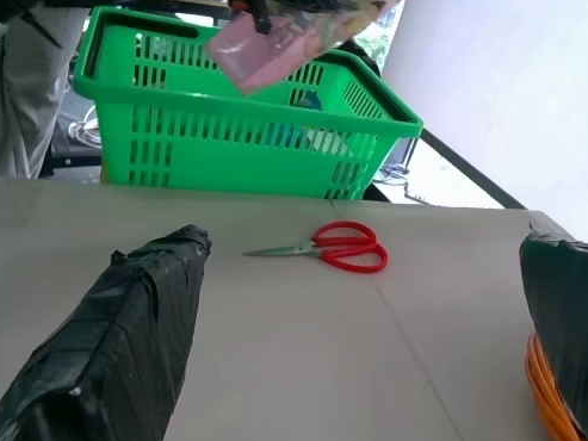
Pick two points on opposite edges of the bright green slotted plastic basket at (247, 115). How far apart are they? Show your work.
Physical span: about 36.8 cm
Endpoints: (75, 89), (400, 139)
Span in the image = sqrt((400 - 75)^2 + (139 - 89)^2) = 329 px
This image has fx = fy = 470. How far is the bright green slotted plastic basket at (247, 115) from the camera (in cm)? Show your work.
Depth = focal length * physical span / span in the image = 470 * 36.8 / 329 = 52.6 cm
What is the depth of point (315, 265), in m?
0.494
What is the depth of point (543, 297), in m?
0.092
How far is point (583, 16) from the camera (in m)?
0.849
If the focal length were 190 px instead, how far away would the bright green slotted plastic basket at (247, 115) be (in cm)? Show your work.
Depth = focal length * physical span / span in the image = 190 * 36.8 / 329 = 21.3 cm
